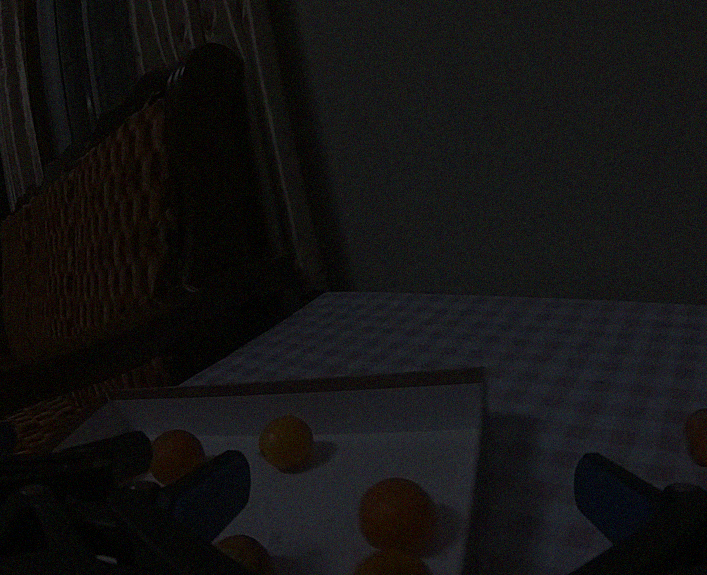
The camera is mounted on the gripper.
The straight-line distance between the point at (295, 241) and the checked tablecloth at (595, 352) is 47cm.
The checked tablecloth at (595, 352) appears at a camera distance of 37cm.
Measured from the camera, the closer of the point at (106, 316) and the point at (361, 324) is the point at (361, 324).
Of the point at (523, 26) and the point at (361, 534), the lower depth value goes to the point at (361, 534).
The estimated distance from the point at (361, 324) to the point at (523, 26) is 38cm.
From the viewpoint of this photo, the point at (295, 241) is 73cm away.
